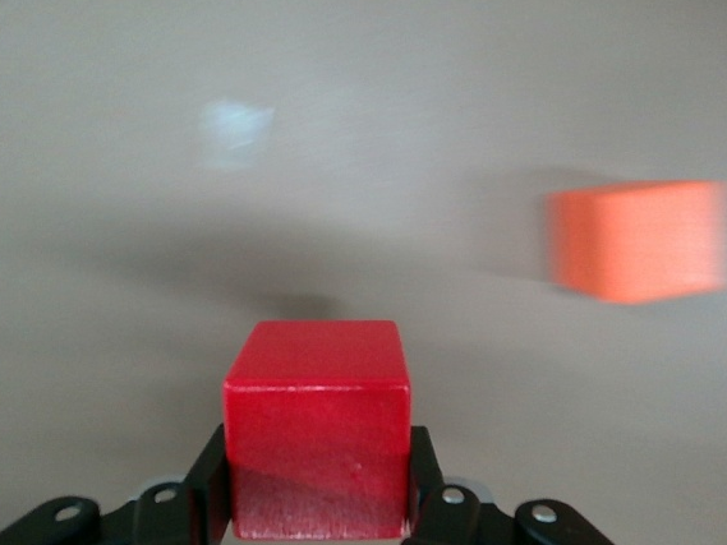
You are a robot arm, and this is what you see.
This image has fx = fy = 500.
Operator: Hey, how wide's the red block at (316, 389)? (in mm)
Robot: Something like 50 mm.
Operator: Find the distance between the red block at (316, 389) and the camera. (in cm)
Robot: The depth is 13.2 cm.
